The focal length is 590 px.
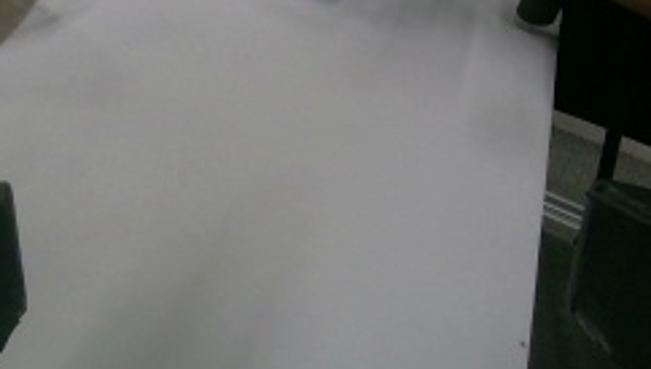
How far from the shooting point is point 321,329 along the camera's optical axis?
0.19m

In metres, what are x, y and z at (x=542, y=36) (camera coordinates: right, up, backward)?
(0.134, 0.094, -0.389)

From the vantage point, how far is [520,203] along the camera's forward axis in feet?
0.87

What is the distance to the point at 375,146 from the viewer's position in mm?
262

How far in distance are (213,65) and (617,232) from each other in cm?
21.2

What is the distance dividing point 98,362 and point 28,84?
12.5 centimetres

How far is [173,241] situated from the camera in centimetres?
19.3

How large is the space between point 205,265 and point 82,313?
0.04 meters

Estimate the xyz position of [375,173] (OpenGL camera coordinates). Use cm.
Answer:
(2.0, 0.5, -25.0)

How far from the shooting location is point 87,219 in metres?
0.19

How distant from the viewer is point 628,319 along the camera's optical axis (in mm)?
85

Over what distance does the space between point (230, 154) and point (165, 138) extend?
0.03m

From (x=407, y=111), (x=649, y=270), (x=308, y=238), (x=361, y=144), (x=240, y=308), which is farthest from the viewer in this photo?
(x=407, y=111)

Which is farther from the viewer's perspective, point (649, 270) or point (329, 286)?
point (329, 286)

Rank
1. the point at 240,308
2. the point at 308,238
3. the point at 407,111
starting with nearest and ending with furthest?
the point at 240,308
the point at 308,238
the point at 407,111

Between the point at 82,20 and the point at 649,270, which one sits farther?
the point at 82,20

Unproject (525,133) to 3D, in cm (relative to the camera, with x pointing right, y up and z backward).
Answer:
(9.7, 2.5, -30.5)

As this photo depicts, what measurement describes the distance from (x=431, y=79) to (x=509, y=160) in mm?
61

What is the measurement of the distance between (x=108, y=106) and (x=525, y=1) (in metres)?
0.27

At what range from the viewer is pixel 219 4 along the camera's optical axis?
307 millimetres

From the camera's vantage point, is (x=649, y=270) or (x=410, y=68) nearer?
(x=649, y=270)

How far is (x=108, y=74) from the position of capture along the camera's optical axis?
24.1 cm

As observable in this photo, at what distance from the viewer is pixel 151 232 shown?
0.19m
